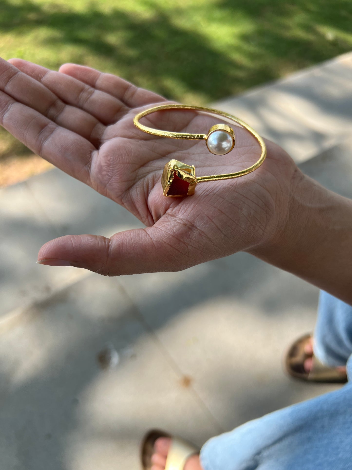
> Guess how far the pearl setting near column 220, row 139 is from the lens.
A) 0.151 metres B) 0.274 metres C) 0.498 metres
B
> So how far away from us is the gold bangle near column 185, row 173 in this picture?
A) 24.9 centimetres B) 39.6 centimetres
A
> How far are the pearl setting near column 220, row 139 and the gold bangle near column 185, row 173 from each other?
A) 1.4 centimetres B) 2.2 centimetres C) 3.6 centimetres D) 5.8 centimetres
C
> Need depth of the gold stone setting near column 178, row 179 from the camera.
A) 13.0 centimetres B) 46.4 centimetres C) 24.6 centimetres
C
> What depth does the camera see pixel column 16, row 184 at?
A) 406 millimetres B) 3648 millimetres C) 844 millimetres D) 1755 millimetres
A
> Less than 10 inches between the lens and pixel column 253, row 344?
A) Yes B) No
B
